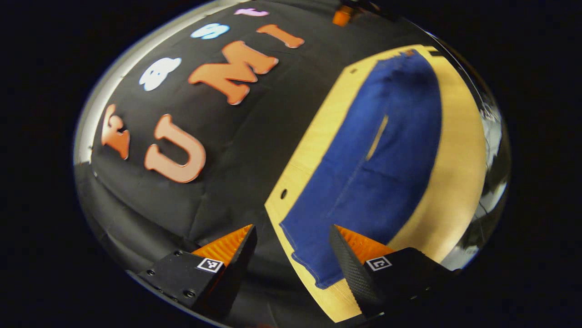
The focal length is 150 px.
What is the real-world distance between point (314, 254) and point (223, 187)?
1.813ft

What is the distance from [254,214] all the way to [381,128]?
785mm

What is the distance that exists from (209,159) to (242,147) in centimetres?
17.1

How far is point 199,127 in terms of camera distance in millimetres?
529

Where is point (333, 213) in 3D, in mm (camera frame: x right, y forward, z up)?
(128, 405, -161)

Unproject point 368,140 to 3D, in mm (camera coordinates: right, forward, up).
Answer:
(245, 404, 94)

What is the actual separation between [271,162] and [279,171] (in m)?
0.08

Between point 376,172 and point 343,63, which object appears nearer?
point 376,172

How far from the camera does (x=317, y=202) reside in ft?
1.62

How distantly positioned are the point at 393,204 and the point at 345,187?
169 millimetres

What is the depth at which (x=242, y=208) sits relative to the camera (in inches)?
29.54

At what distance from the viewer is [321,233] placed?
395mm

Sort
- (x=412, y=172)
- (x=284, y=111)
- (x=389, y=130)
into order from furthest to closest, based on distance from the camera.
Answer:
1. (x=284, y=111)
2. (x=389, y=130)
3. (x=412, y=172)

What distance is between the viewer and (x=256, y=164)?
725 mm

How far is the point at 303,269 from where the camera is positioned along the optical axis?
337 mm

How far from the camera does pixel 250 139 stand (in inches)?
26.30

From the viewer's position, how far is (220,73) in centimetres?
47.4

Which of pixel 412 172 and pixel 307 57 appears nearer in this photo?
pixel 412 172

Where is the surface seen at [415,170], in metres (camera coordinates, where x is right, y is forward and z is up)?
(0.281, 0.237, -0.010)

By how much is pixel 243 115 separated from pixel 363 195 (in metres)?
0.61

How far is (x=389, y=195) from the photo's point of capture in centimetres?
27.7

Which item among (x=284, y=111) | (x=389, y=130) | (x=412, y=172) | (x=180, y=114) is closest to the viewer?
(x=412, y=172)

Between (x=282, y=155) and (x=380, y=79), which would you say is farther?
(x=282, y=155)
